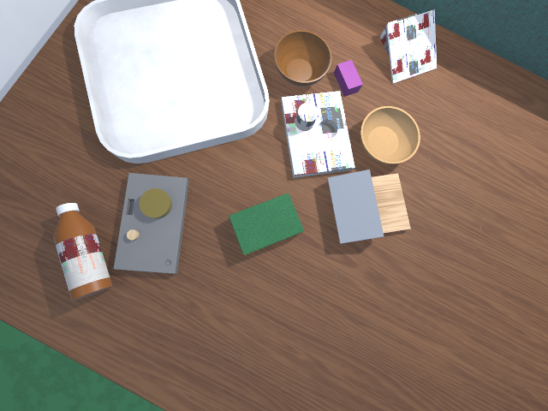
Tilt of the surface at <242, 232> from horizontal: 0°
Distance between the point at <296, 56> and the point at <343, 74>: 10.1 centimeters
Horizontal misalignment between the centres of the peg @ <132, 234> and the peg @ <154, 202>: 6.3 centimeters
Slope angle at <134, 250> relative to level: 0°
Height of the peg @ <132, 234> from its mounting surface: 0.9 centimeters
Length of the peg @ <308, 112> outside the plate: 4.0 centimeters
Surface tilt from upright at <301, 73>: 90°
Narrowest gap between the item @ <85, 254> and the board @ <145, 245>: 0.8 centimeters
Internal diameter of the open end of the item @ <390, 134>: 10.2 centimeters
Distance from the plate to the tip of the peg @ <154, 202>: 1.5 centimeters
